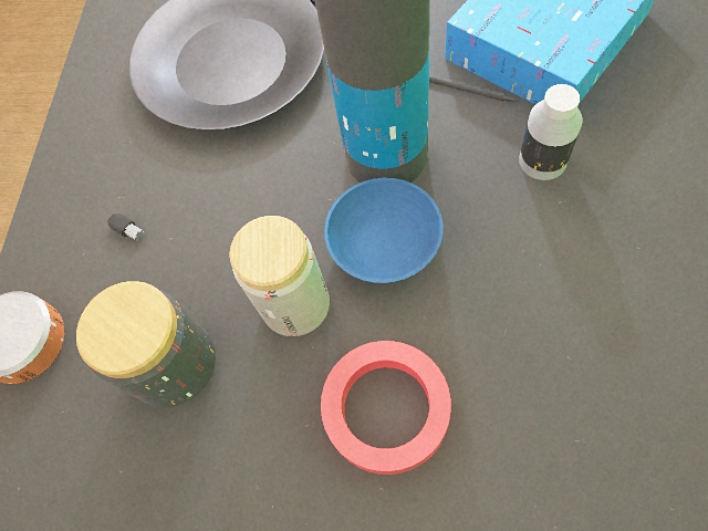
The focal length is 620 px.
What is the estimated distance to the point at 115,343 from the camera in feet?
1.596

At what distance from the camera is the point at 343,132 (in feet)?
1.956

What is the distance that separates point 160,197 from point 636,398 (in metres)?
0.509

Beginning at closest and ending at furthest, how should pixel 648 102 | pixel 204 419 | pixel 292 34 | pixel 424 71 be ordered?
1. pixel 424 71
2. pixel 204 419
3. pixel 648 102
4. pixel 292 34

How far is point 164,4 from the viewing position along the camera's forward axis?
76.3 cm

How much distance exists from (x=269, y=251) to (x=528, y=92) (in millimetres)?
355

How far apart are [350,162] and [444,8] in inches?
10.10

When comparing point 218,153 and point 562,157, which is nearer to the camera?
point 562,157

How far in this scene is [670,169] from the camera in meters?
0.627

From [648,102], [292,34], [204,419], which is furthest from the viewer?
[292,34]

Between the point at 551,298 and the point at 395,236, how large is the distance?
0.160 metres

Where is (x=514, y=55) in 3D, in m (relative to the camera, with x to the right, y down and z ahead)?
(0.165, -0.215, 0.639)

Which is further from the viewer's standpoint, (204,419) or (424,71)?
(204,419)

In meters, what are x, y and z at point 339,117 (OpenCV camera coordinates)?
(-0.014, -0.138, 0.584)

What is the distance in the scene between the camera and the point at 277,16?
75.8cm

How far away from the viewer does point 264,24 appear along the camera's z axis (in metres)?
0.760

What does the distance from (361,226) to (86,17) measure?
481mm

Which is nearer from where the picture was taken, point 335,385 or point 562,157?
point 335,385

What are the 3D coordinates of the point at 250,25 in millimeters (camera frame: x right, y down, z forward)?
(-126, -293, 762)

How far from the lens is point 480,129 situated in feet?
2.198

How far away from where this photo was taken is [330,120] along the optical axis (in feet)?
2.282

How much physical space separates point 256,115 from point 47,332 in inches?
12.03

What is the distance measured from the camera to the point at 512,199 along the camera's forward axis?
2.070ft
